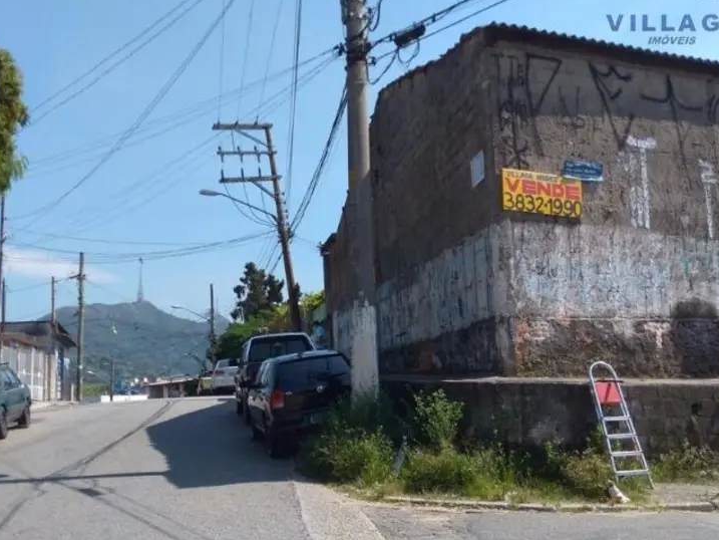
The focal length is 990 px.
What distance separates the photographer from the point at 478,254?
14835 millimetres

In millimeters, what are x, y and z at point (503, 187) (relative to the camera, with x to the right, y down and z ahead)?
(2049, -1178, 14180)

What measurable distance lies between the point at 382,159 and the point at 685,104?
7345 mm

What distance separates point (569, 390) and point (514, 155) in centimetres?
379

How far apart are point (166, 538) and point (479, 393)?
5015mm

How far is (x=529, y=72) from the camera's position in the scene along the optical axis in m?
14.7

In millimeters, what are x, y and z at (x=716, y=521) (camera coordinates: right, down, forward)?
(3527, 2485, 10010)

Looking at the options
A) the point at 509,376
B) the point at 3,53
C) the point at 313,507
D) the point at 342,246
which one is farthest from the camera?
the point at 342,246

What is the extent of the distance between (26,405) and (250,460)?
9812mm

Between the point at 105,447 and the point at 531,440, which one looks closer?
the point at 531,440

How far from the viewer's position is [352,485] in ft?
39.6

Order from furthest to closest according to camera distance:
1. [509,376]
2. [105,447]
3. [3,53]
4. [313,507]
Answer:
[3,53], [105,447], [509,376], [313,507]

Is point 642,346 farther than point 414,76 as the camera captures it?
No

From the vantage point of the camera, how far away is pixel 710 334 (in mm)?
14969

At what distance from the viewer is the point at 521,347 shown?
14.0m

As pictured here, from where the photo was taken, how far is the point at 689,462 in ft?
41.1

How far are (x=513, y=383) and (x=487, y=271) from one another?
8.16ft

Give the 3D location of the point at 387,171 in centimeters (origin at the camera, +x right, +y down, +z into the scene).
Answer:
(59, -209, 2097)

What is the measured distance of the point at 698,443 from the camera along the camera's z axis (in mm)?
12788

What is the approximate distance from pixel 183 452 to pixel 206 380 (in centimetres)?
3527

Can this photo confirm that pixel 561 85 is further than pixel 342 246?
No

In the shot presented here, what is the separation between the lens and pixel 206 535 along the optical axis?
29.9 feet

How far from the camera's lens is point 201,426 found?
2103 centimetres
